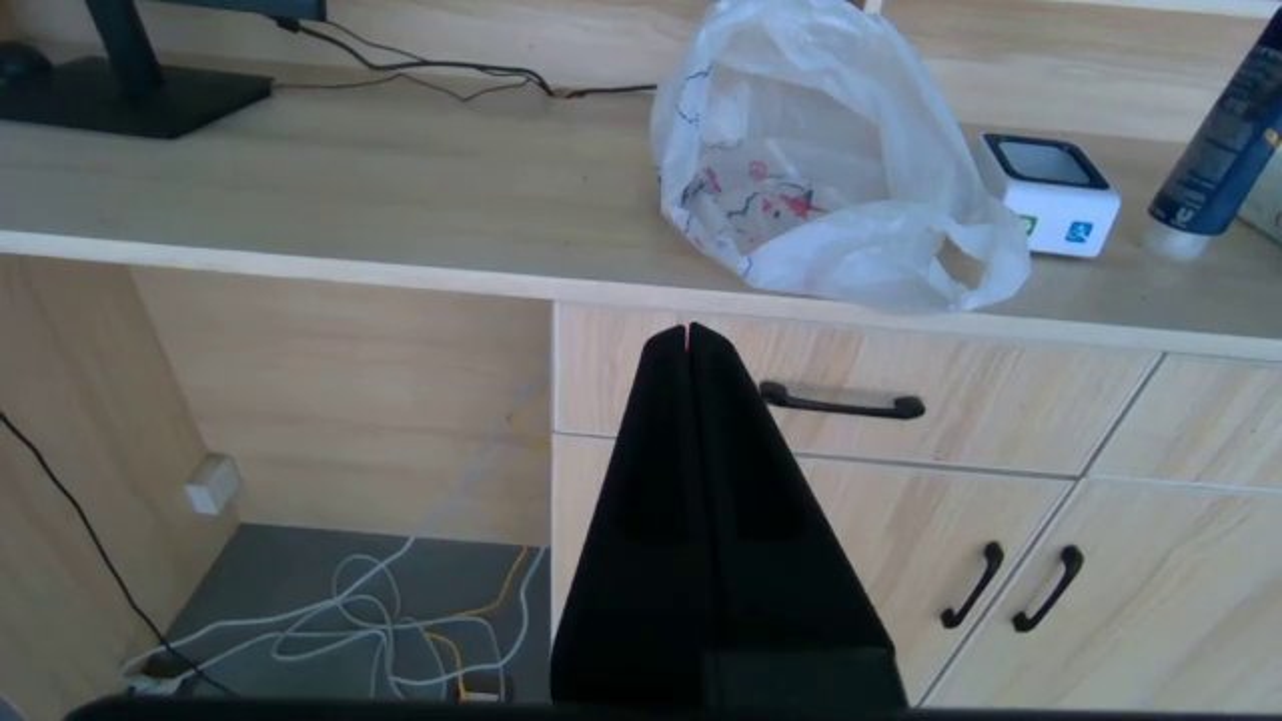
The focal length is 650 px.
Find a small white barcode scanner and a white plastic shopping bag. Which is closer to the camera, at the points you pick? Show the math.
Small white barcode scanner: pixel (1052, 189), depth: about 52.1 cm
White plastic shopping bag: pixel (822, 151), depth: about 63.2 cm
Depths: 52.1 < 63.2
Closer: small white barcode scanner
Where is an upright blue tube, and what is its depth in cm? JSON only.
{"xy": [1212, 151], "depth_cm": 52.2}
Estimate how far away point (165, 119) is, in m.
0.608
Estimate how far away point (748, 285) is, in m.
0.470
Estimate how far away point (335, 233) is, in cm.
46.0
